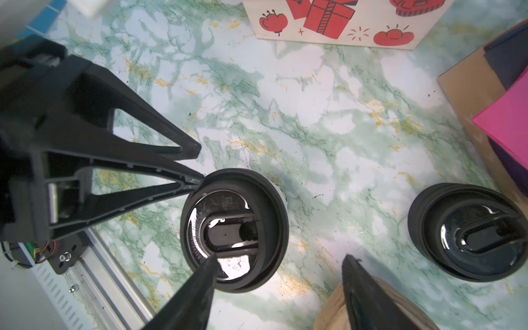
Which is horizontally closer to the right edge of the image, the loose lid at pixel (x=468, y=231) or the cup carrier at pixel (x=329, y=316)? The loose lid.
In the camera image, is it false that the cup carrier at pixel (x=329, y=316) isn't on the loose lid at pixel (x=468, y=231)'s right? No.
